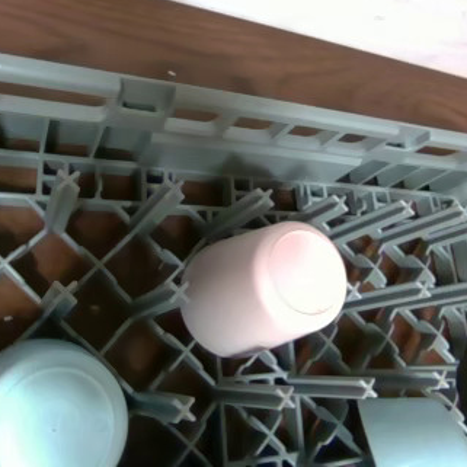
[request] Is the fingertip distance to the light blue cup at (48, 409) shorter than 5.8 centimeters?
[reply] No
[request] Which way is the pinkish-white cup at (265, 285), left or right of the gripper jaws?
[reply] Right
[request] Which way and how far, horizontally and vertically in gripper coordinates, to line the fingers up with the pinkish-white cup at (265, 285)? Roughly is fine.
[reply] Right by 2 centimeters, down by 6 centimeters
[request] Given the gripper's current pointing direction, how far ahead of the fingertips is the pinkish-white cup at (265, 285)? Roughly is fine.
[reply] 12 centimeters
